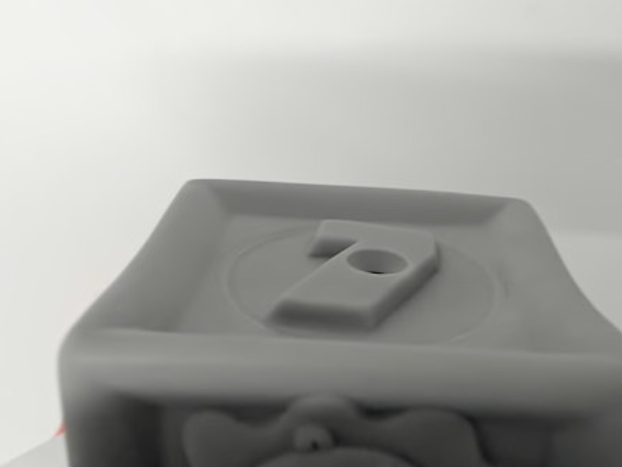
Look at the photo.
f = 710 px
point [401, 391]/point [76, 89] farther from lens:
Point [76, 89]
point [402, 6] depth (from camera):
21.9 cm
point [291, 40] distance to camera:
22.5 cm
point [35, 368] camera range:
26.9 cm
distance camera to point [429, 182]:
23.6 cm
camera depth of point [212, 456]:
7.3 cm
